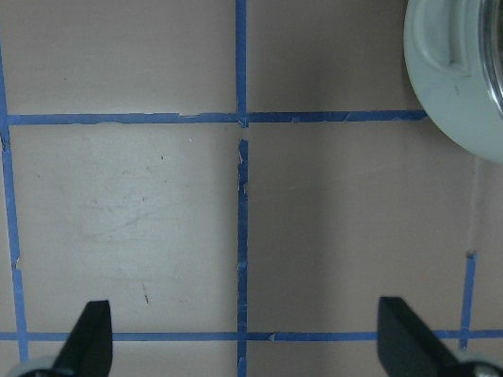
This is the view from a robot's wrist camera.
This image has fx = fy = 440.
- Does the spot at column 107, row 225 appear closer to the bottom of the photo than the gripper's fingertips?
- No.
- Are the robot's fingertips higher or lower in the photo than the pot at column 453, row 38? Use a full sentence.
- The robot's fingertips are lower in the photo.
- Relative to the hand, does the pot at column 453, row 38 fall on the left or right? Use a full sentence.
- With the gripper as reference, the pot at column 453, row 38 sits to the right.
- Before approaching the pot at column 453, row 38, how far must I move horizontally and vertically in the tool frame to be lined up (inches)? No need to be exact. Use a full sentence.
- To line the gripper up with the pot at column 453, row 38 in its own frame, it should move 6 inches right and 5 inches up.
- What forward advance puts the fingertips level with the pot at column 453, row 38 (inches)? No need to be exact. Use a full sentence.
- The axial distance from the jaws to the pot at column 453, row 38 is 6 inches.
